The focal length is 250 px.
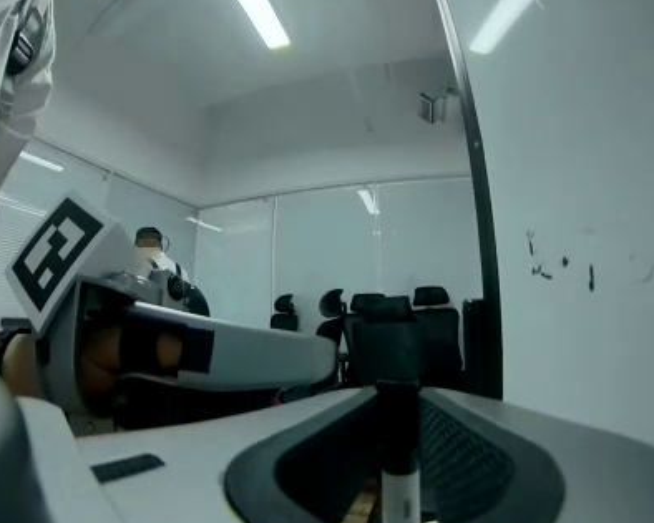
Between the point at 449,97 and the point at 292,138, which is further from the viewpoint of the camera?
the point at 292,138

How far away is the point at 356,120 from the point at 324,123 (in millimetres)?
360

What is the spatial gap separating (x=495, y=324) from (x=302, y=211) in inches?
103.19

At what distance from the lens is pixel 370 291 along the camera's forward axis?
234.5 centimetres

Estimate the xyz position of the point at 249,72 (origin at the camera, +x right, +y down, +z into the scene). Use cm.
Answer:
(-94.4, -204.2, 246.4)

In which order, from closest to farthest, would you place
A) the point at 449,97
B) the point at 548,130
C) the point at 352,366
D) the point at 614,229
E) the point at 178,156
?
the point at 614,229 < the point at 548,130 < the point at 352,366 < the point at 449,97 < the point at 178,156

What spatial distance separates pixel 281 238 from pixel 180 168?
1.552 meters

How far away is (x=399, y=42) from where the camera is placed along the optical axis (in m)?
1.942

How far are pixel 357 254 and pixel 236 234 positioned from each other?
4.747 ft

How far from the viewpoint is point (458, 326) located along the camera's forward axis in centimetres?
195.6

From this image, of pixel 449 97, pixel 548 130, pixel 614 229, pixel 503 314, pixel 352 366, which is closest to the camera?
pixel 614 229

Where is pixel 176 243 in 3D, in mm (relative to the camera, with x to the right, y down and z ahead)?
(-1748, -213, 2868)

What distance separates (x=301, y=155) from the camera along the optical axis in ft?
8.997

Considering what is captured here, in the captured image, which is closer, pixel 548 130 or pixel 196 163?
pixel 548 130

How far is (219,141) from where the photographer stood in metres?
3.169

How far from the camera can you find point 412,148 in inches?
92.61

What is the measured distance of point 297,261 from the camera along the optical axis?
2633mm

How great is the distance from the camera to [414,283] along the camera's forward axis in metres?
2.215

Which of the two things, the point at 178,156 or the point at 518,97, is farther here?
the point at 178,156

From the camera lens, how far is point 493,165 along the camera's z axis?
0.466ft

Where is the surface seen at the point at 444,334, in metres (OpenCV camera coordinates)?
(0.987, 0.640, 1.944)

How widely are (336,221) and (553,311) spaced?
249.0 cm

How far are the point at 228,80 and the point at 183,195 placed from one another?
4.589ft
